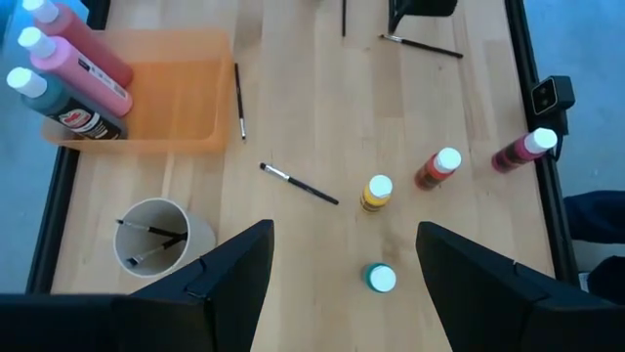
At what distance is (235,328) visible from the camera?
7.2cm

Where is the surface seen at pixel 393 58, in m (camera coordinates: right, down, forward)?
(0.130, -0.202, 0.527)

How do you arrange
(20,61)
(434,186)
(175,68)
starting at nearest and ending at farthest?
1. (434,186)
2. (175,68)
3. (20,61)

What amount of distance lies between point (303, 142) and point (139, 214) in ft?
0.812

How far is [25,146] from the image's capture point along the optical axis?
145.1cm

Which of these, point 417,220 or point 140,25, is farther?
point 140,25

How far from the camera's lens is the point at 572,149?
4.318 ft

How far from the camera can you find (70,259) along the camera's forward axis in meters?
0.461

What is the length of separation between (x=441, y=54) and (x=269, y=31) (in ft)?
0.977

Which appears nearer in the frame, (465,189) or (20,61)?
(465,189)

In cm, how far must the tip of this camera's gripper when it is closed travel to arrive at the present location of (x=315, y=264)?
35.1

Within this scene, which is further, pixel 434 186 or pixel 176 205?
pixel 434 186

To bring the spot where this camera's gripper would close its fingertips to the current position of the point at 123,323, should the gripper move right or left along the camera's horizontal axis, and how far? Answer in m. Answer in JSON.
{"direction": "left", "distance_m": 0.033}

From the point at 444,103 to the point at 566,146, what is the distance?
118.5 centimetres

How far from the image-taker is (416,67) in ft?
1.706

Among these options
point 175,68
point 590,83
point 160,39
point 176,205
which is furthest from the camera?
point 590,83

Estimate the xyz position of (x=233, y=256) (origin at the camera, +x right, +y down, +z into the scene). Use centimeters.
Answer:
(-1.9, 1.8, 7.5)

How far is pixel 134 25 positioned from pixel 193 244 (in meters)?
0.451

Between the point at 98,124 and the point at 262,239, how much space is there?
1.548 ft

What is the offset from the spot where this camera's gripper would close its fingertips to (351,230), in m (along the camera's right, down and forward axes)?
(0.041, 0.054, 0.346)

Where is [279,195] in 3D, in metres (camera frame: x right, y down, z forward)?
(-0.053, 0.024, 0.474)

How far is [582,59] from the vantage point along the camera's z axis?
56.10 inches

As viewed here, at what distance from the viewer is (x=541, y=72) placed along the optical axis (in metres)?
1.414

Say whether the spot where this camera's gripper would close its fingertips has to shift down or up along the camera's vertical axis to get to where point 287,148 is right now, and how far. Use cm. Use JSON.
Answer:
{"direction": "up", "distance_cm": 6.7}

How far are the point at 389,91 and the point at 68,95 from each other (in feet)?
1.462

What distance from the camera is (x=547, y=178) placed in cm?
46.1

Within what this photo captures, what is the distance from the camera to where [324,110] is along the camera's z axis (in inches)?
19.96
